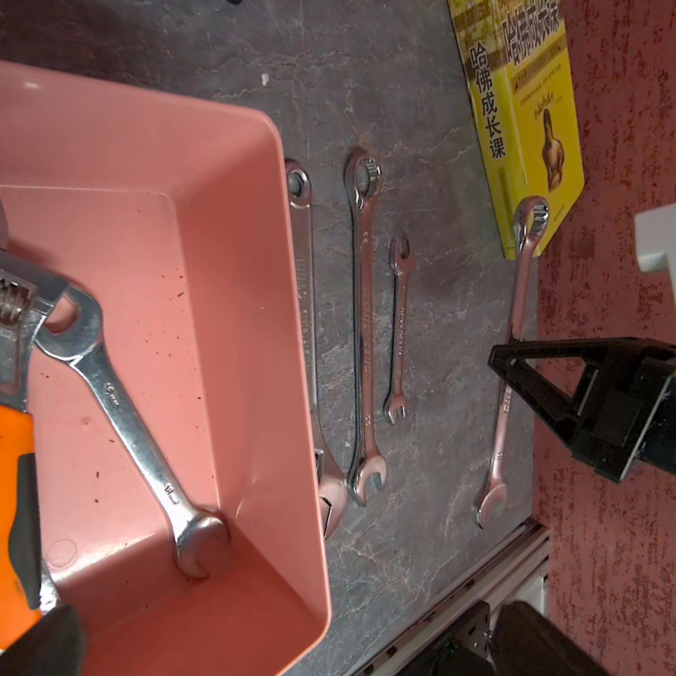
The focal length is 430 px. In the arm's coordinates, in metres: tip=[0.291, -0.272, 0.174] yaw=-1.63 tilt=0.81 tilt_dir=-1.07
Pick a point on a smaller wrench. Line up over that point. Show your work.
Smaller wrench: at (402, 251)
Where the gripper would land: (77, 470)
Error right in the image ≈ 0.275 m
Error up in the image ≈ 0.136 m
Image right, in the arm's axes = (cos(yaw), sin(yaw)) = (cos(-1.63), sin(-1.63)) = (-0.059, -0.998)
Image up, in the arm's axes = (-sin(yaw), cos(yaw)) = (0.998, -0.059)
Move = error right · image right + error up · image up = 0.275 · (-0.059, -0.998) + 0.136 · (0.998, -0.059) = (0.120, -0.282) m
New position = tip + move = (0.291, -0.272) + (0.120, -0.282) = (0.411, -0.554) m
Distance to move = √(0.120² + (-0.282)²) = 0.306 m
Lined up already (within 0.02 m)? 0.306 ≥ 0.02, so no
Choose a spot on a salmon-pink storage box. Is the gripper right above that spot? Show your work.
Salmon-pink storage box: at (141, 180)
Where the gripper would land: (77, 470)
Error right in the image ≈ 0.032 m
Error up in the image ≈ 0.135 m
Image right, in the arm's axes = (cos(yaw), sin(yaw)) = (cos(-1.63), sin(-1.63)) = (-0.059, -0.998)
Image up, in the arm's axes = (-sin(yaw), cos(yaw)) = (0.998, -0.059)
Move = error right · image right + error up · image up = 0.032 · (-0.059, -0.998) + 0.135 · (0.998, -0.059) = (0.133, -0.040) m
New position = tip + move = (0.291, -0.272) + (0.133, -0.040) = (0.424, -0.312) m
Distance to move = √(0.133² + (-0.040)²) = 0.139 m
Lined up (within 0.02 m)? 0.139 ≥ 0.02, so no
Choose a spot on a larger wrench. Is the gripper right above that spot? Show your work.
Larger wrench: at (363, 177)
Where the gripper would land: (77, 470)
Error right in the image ≈ 0.221 m
Error up in the image ≈ 0.183 m
Image right, in the arm's axes = (cos(yaw), sin(yaw)) = (cos(-1.63), sin(-1.63)) = (-0.059, -0.998)
Image up, in the arm's axes = (-sin(yaw), cos(yaw)) = (0.998, -0.059)
Move = error right · image right + error up · image up = 0.221 · (-0.059, -0.998) + 0.183 · (0.998, -0.059) = (0.170, -0.231) m
New position = tip + move = (0.291, -0.272) + (0.170, -0.231) = (0.461, -0.503) m
Distance to move = √(0.170² + (-0.231)²) = 0.287 m
Lined up (within 0.02 m)? 0.287 ≥ 0.02, so no
